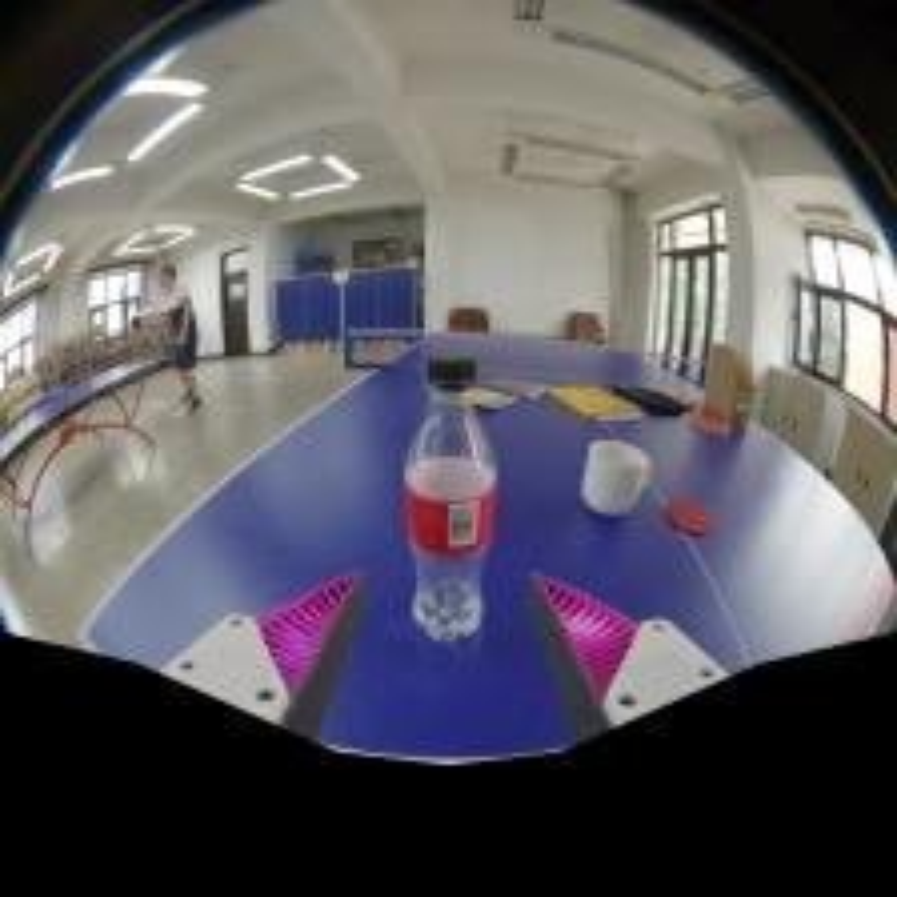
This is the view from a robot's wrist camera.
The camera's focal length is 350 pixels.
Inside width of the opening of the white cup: 8 centimetres
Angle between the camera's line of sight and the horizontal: 24 deg
